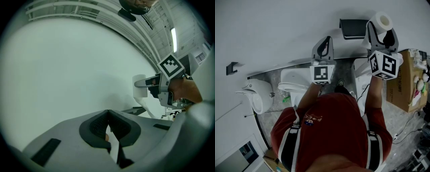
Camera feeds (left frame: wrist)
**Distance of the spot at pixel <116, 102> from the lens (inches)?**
9.6 in.

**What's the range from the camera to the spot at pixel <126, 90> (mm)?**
310 mm.

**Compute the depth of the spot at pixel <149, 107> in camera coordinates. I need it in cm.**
43.8 cm.

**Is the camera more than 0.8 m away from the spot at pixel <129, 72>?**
No.

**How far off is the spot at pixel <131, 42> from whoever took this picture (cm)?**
111.1 cm.

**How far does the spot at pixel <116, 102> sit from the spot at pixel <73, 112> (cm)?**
19.1 cm.

